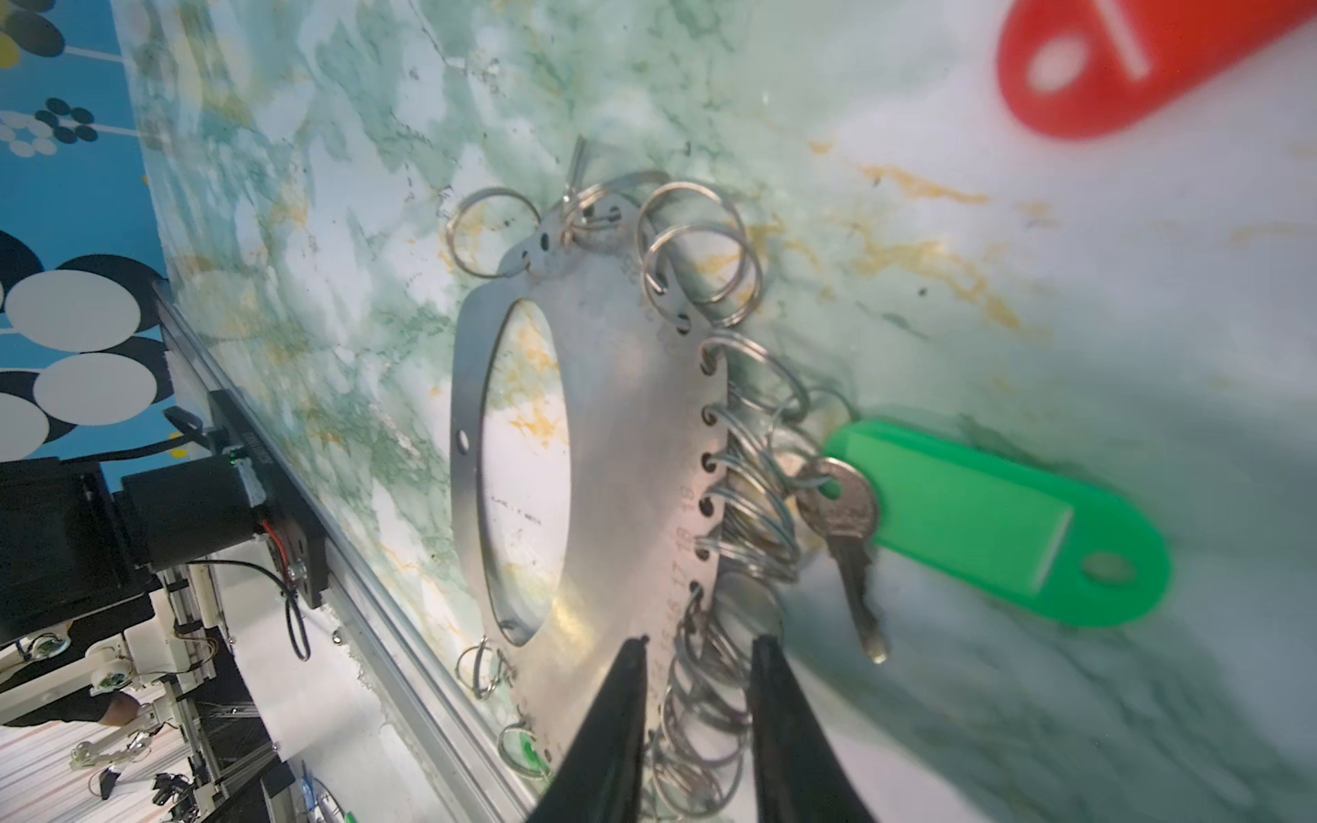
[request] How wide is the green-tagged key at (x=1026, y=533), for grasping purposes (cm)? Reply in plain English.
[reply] In reality, the green-tagged key at (x=1026, y=533) is 2.0 centimetres wide.
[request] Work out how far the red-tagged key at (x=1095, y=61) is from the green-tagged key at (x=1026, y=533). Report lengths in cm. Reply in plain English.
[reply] Taking depth into account, the red-tagged key at (x=1095, y=61) and the green-tagged key at (x=1026, y=533) are 5.9 centimetres apart.
